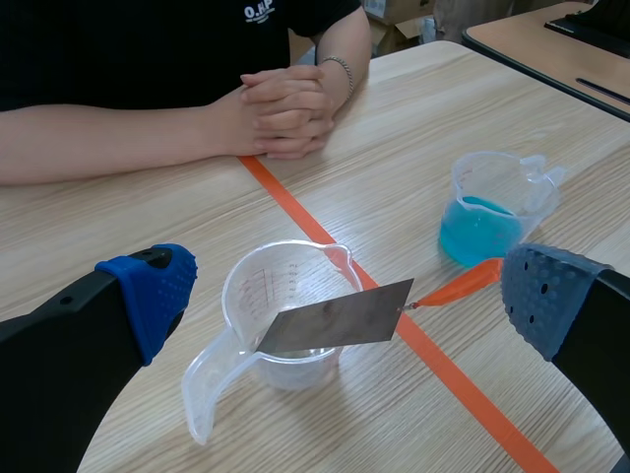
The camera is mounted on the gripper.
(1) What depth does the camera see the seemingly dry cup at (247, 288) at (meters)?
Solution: 0.29m
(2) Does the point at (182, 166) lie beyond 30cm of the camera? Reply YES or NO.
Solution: YES
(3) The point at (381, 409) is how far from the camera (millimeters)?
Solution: 294mm
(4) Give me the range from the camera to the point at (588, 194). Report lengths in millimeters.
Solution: 473mm
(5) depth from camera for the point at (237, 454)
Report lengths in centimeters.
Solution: 27cm
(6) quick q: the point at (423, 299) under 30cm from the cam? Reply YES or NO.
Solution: NO
